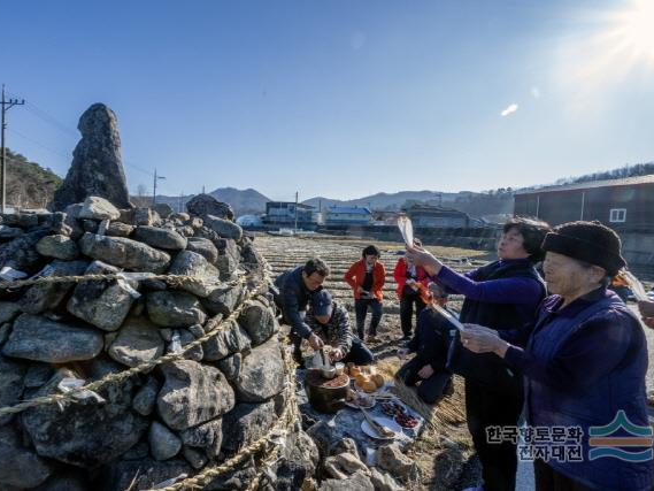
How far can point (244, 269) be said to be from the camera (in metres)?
4.05

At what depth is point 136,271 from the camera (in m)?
2.70

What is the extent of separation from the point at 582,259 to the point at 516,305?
3.63 feet

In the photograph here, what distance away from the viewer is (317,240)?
41302mm

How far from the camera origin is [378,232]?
51056 millimetres

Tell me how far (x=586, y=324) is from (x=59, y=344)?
3.06 m

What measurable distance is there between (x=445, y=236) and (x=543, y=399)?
42.5 m

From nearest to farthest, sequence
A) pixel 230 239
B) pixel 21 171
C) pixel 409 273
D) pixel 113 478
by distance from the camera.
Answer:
pixel 113 478 < pixel 230 239 < pixel 409 273 < pixel 21 171

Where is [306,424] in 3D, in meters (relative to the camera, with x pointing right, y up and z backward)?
(-0.24, -2.04, -4.36)

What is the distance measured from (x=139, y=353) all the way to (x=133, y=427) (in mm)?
451

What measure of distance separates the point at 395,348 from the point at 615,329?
5714mm

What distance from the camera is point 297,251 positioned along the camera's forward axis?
26.6 meters

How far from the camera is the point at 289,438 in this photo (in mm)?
3207

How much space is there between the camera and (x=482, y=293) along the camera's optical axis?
3.25 m

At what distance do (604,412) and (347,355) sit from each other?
415cm

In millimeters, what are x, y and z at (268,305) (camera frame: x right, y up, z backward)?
(-597, -606, -3860)

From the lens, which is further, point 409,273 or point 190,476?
point 409,273

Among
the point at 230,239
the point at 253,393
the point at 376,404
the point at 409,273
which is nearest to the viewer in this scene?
the point at 253,393

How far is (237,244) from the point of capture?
14.2 feet

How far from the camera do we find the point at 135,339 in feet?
8.39

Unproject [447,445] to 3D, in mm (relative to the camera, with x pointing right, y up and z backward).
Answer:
(1393, -2320, -4501)

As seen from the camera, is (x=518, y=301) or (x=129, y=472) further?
(x=518, y=301)
